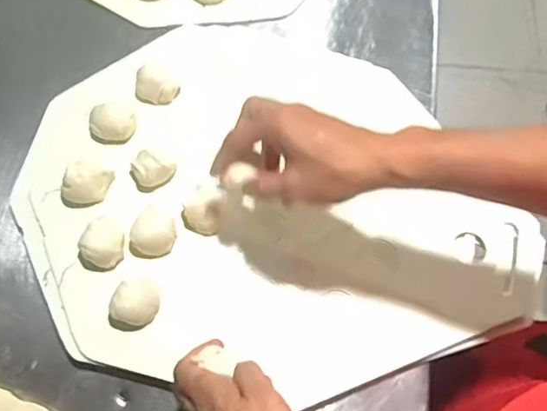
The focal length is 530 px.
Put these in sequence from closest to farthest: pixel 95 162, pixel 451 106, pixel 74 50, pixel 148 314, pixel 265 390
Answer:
pixel 265 390 → pixel 148 314 → pixel 95 162 → pixel 74 50 → pixel 451 106

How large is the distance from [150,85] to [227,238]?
0.195 m

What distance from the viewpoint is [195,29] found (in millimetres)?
647

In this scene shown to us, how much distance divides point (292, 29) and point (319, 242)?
0.962 feet

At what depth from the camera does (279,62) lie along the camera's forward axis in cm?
65.4

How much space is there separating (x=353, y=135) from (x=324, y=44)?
0.887 feet

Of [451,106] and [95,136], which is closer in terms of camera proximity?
[95,136]

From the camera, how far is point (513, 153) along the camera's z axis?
36.3 centimetres

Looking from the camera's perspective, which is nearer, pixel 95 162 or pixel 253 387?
pixel 253 387

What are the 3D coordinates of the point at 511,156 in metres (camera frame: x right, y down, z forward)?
(0.162, -0.033, 0.362)

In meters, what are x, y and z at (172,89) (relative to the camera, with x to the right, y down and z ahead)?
(-0.112, -0.129, 0.591)

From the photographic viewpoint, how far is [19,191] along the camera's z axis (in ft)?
1.850

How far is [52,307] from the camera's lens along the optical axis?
0.519 m

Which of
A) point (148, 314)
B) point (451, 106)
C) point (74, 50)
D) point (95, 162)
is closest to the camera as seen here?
point (148, 314)

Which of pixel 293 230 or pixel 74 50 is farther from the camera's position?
pixel 74 50

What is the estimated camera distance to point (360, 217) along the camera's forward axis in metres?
0.599

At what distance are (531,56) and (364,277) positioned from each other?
1.584 m

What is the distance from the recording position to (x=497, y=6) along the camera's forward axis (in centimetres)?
177.9

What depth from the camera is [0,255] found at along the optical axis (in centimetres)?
54.9

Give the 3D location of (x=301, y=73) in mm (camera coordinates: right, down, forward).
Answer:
(34, -160, 646)

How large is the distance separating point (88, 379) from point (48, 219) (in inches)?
6.56

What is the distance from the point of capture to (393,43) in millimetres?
661

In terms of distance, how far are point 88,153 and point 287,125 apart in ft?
0.858
